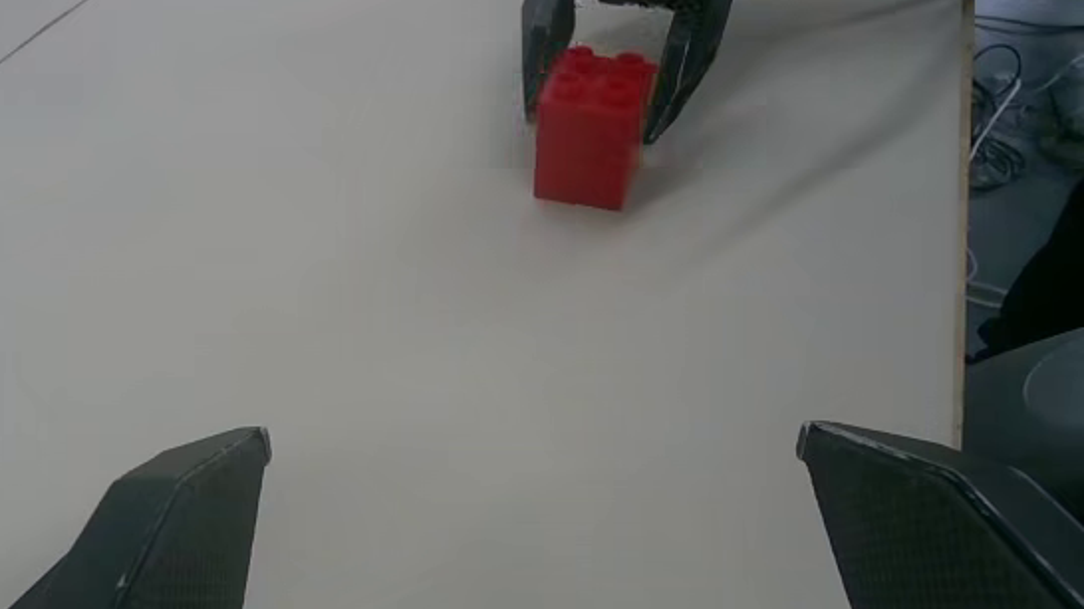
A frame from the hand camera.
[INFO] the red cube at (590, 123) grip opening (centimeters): 3.3
